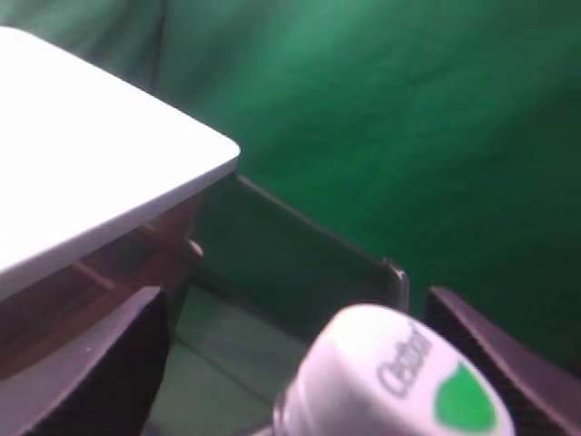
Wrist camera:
Depth of the surface at (54, 378) from the viewer (centimetres)? Leave out the unit.
8

Which sits further from the lens, the surface at (372, 150) or the surface at (502, 387)?
surface at (372, 150)

Checking: how far is the surface at (174, 54) from the surface at (372, 150) (centimetres)? Leave out the unit.
32

I want to know how far the surface at (174, 54) is from the camera. (Unit: centimetres) Leave out the unit.
63

I need to know if the surface at (82, 345) is closer than 19 centimetres to the camera.
yes

how far is it the surface at (502, 387) to the surface at (54, 378)
(Unit: centimetres) Leave out the unit.
8

Work out whether the surface at (389, 223) or the surface at (499, 336) is the more distant one.
surface at (389, 223)

